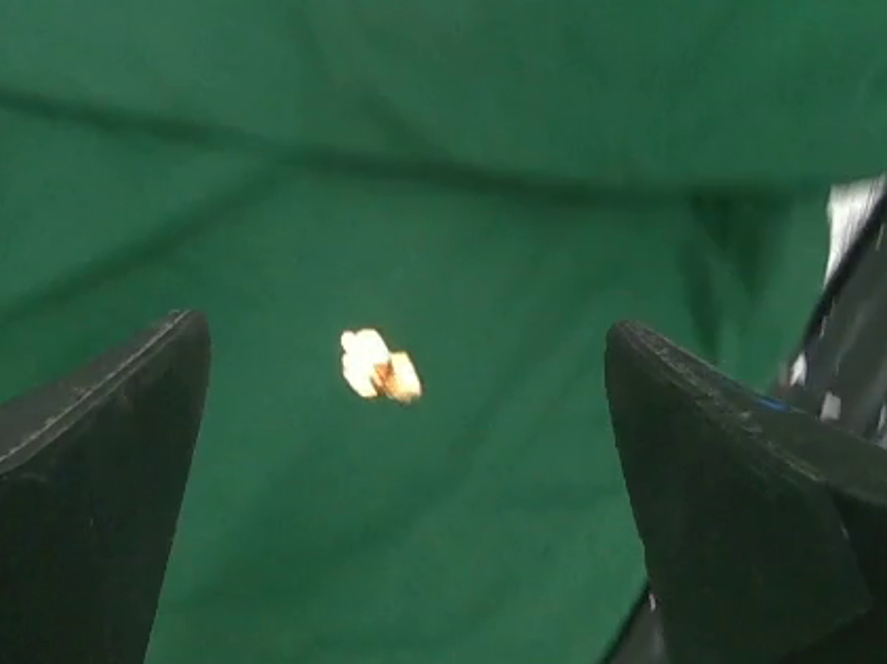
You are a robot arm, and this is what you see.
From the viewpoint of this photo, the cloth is 281 mm away.
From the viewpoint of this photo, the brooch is 313 mm away.
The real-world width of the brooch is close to 28 mm.
